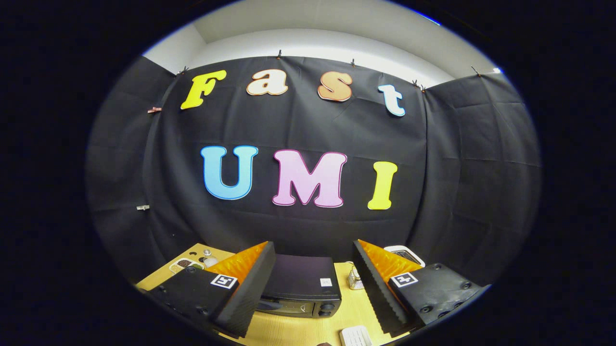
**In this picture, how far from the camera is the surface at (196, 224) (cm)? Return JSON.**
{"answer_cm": 77.0}

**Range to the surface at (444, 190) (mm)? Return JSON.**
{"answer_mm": 786}

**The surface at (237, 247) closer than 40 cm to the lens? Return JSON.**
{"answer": false}

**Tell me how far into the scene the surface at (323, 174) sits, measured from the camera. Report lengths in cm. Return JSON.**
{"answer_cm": 83.4}

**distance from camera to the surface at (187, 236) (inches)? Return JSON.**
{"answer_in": 29.9}

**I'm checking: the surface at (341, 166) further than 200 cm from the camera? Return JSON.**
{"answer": false}

